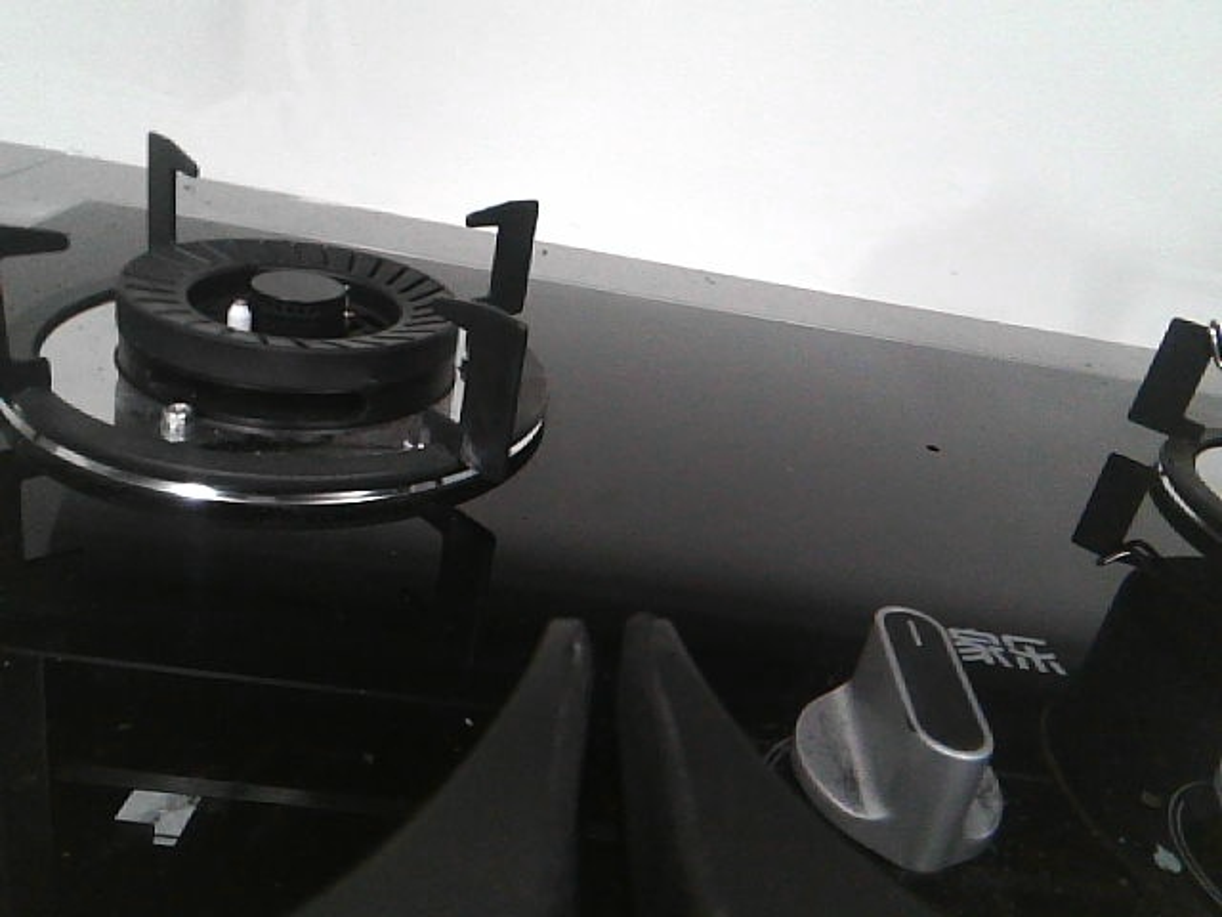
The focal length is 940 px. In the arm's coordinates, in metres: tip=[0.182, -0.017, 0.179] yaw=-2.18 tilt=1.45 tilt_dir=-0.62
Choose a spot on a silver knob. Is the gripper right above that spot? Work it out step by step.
Silver knob: at (909, 734)
Spot straight below the gripper: below the image
Gap right in the image ≈ 0.064 m
Gap up in the image ≈ 0.041 m
Image right, in the arm's axes = (cos(yaw), sin(yaw)) = (cos(-2.18), sin(-2.18)) = (-0.572, -0.820)
Image up, in the arm's axes = (-sin(yaw), cos(yaw)) = (0.820, -0.572)
Move = gap right * image right + gap up * image up = 0.064 * (-0.572, -0.820) + 0.041 * (0.820, -0.572) = (-0.003, -0.076) m
Target = tip + move = (0.182, -0.017) + (-0.003, -0.076) = (0.179, -0.093) m
Length of the move = sqrt((-0.003)^2 + (-0.076)^2) = 0.076 m
Lined up (within 0.02 m)? 0.076 >= 0.02, so no
